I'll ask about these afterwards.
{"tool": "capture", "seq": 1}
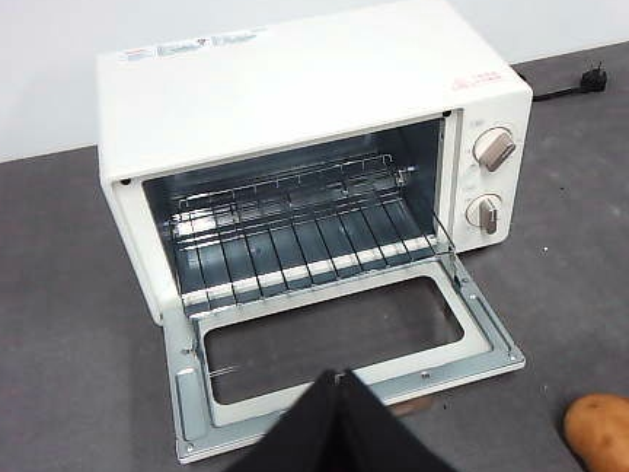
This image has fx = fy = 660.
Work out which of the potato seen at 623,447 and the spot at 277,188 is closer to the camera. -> potato seen at 623,447
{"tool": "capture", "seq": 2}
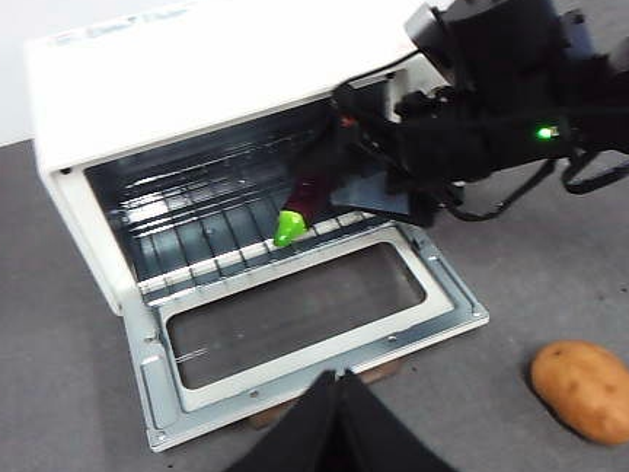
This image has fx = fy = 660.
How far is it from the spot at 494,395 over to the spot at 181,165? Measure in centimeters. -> 39.8
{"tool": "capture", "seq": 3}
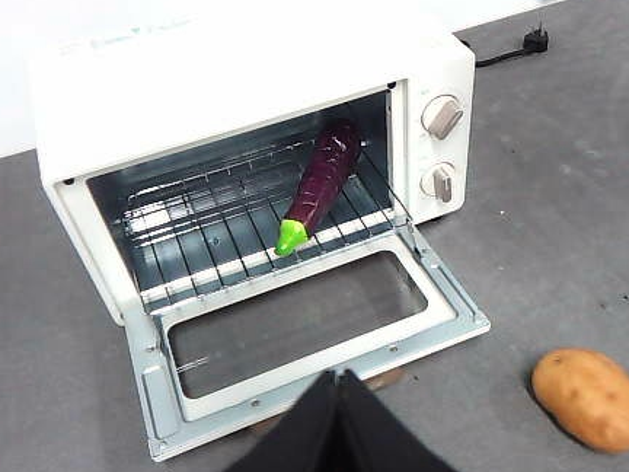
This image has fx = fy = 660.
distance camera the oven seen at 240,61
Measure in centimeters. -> 57.9
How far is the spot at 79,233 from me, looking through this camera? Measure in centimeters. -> 53.1
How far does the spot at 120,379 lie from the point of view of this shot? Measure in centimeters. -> 60.3
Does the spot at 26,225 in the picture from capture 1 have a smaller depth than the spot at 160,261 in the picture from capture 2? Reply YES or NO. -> NO
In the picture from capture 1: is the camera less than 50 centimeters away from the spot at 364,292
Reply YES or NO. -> NO
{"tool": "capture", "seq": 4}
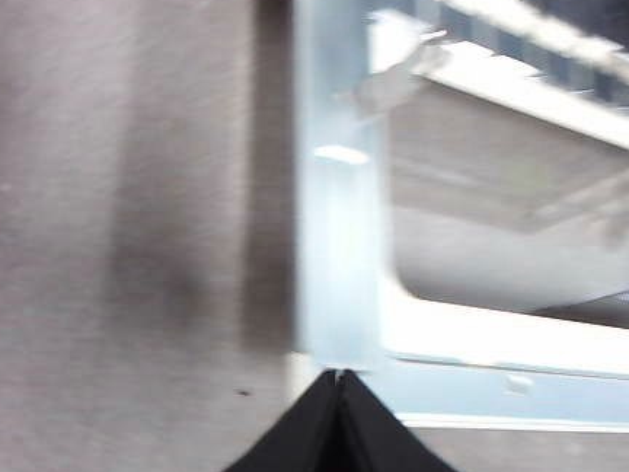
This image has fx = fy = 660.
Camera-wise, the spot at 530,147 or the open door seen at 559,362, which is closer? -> open door seen at 559,362
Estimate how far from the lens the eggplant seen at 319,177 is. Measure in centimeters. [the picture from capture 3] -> 61.4
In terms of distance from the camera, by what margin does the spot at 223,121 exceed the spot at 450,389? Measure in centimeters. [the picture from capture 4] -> 3.8
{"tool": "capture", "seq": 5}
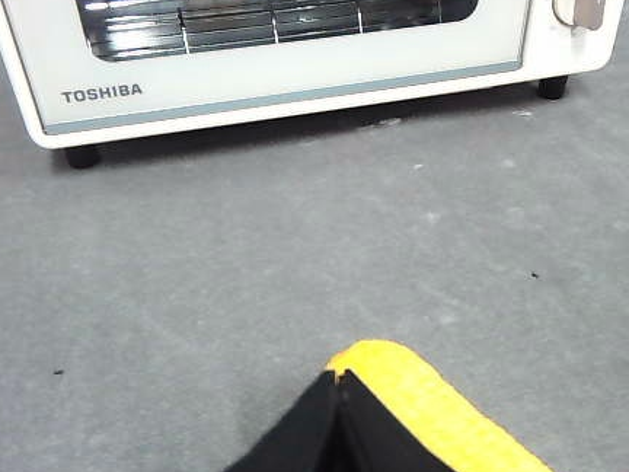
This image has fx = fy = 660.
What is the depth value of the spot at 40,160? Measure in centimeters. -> 41.9
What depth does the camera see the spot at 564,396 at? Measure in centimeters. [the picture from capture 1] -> 56.3
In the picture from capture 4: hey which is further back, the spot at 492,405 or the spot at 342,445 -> spot at 492,405
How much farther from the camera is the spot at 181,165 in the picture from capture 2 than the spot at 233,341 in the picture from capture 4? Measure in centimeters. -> 48.5
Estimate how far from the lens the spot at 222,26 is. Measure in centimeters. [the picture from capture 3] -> 63.0
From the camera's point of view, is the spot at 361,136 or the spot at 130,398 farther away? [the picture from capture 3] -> spot at 361,136
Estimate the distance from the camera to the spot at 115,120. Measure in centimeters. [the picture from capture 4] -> 22.9
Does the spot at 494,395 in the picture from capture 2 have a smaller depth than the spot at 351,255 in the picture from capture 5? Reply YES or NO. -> NO
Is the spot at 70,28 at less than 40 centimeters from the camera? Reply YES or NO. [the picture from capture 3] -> NO
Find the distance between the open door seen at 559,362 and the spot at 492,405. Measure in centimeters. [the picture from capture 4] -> 4.1
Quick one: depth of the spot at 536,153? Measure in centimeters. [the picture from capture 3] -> 76.5
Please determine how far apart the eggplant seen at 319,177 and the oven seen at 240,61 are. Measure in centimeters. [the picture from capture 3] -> 12.2
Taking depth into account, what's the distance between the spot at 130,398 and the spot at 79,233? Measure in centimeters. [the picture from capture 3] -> 15.8
